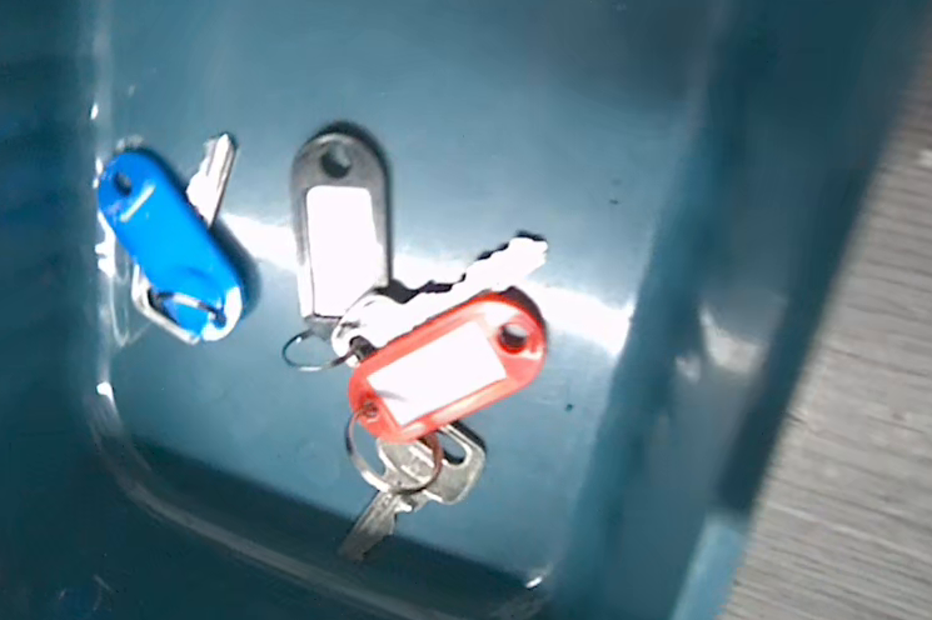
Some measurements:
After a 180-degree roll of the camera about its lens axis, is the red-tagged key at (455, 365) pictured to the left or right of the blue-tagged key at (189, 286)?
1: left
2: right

1: left

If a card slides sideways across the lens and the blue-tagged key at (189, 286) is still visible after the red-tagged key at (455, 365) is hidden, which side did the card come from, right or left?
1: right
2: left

1: right

